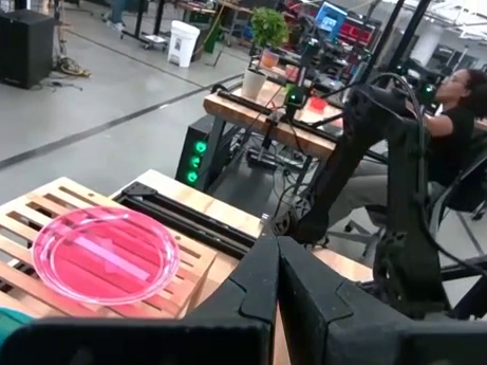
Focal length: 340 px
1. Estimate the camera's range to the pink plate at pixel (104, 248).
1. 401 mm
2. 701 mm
1
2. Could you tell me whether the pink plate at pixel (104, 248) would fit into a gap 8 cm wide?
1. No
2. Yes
1
